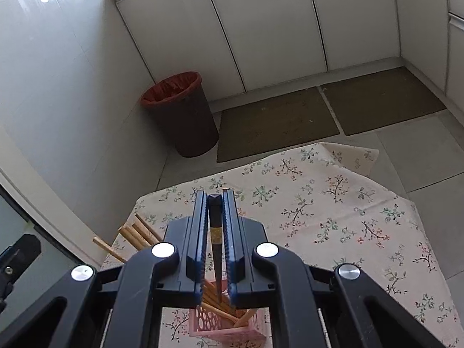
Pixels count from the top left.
Q1. How far back from the lens is the brown bin? [centimeters]
A1. 96.2 cm.

Q2. how big is the brown bin lengthwise
[centimeters]
A2. 36.7 cm.

Q3. Do you know how wide the brown bin is? [centimeters]
A3. 22.4 cm.

